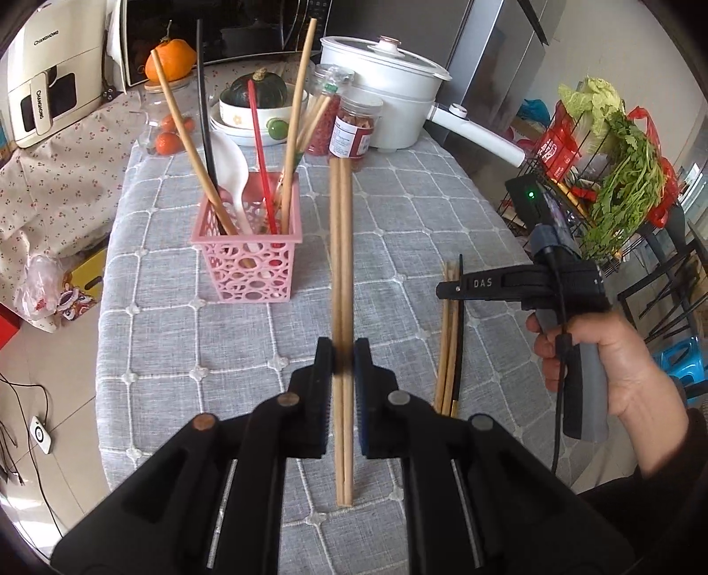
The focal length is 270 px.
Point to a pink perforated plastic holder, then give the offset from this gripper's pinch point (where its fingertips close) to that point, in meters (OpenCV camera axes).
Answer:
(248, 265), offset (-0.071, -0.045, 0.070)

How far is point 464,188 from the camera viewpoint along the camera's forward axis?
1.437 ft

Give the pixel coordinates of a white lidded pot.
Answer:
[380, 110]

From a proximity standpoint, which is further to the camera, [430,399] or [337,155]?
[337,155]

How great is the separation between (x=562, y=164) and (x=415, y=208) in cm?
33.0

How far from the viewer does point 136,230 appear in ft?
0.843

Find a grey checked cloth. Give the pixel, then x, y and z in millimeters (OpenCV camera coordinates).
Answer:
(155, 335), at (-173, 53, 205)

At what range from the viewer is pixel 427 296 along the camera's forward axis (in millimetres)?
292

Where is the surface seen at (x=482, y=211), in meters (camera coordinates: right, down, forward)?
(0.241, -0.114, 0.412)

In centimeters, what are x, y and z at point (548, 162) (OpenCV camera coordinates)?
(40.3, -22.7, 38.0)

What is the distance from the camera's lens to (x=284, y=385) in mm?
210

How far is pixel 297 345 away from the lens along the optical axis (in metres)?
0.235

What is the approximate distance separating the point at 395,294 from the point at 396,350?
0.209 feet

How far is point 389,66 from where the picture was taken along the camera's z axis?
0.300 metres

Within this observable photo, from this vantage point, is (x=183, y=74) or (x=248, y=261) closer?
(x=248, y=261)

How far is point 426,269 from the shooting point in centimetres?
31.5

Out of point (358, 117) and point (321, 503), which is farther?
point (358, 117)

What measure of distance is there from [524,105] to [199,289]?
106.04 inches

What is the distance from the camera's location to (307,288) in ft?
0.883

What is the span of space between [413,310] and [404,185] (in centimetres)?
21.9
